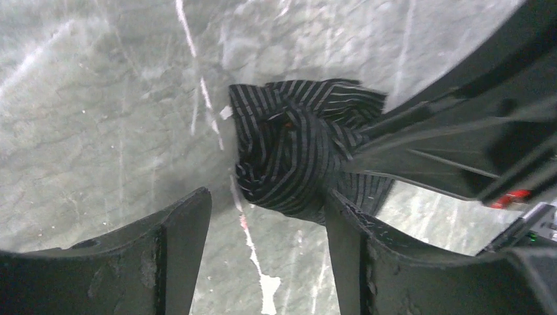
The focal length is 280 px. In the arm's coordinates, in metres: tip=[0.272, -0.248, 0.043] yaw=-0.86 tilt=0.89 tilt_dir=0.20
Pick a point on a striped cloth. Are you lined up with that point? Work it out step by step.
Striped cloth: pixel (300, 117)
Going straight down, the gripper lands at: (251, 185)
Error right in the picture ≈ 0.025 m
Error up in the picture ≈ 0.039 m
Picture right, in the arm's axes = (cos(yaw), sin(yaw)) = (cos(-0.86), sin(-0.86)) = (0.652, -0.758)
Picture up, in the arm's axes = (-sin(yaw), cos(yaw)) = (0.758, 0.652)
Move = error right × picture right + error up × picture up = 0.025 × (0.652, -0.758) + 0.039 × (0.758, 0.652) = (0.046, 0.006) m
Goal = tip + move = (0.272, -0.248) + (0.046, 0.006) = (0.318, -0.242) m
Length of the move = √(0.046² + 0.006²) = 0.046 m
Lined up (within 0.02 m)? 0.046 ≥ 0.02, so no
